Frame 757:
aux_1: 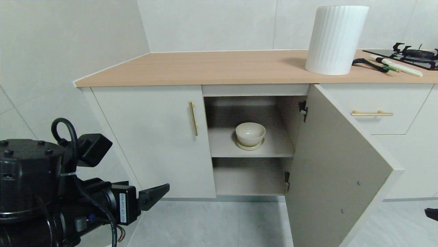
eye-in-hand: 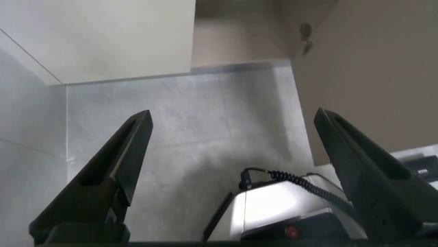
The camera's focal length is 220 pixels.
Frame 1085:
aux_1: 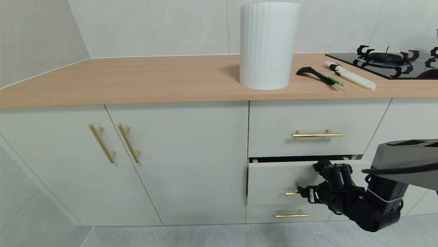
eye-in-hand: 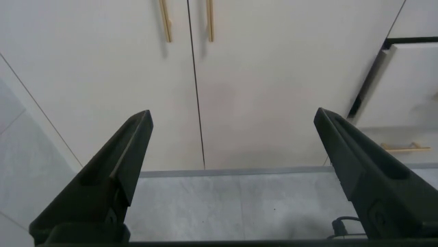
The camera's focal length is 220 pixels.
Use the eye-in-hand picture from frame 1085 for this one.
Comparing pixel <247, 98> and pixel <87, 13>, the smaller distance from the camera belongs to pixel <87, 13>.
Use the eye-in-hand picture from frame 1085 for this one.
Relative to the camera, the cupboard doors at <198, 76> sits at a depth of 48 cm.
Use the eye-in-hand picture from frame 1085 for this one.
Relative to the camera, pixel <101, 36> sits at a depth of 41 cm.
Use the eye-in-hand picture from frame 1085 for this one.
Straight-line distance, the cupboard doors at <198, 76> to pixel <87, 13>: 23 cm.
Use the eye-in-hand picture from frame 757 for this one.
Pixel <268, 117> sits 87 cm from the camera.
